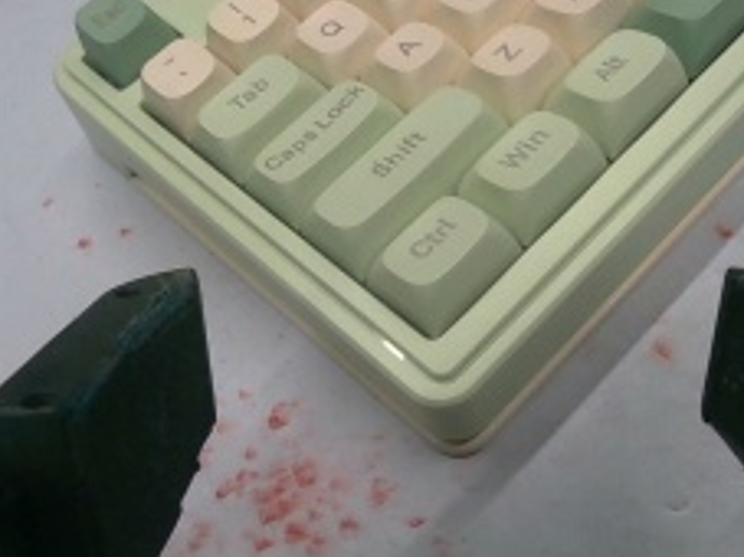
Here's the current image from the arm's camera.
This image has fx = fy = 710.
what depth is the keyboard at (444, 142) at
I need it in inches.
About 5.1 inches.
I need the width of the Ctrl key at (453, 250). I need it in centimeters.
The Ctrl key at (453, 250): about 2.2 centimeters.
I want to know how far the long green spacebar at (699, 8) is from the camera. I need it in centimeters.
Approximately 13.0 centimeters.
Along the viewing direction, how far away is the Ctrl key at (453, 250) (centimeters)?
The depth is 11.8 centimeters.
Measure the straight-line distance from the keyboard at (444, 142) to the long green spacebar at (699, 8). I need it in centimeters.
I get 5.4 centimeters.
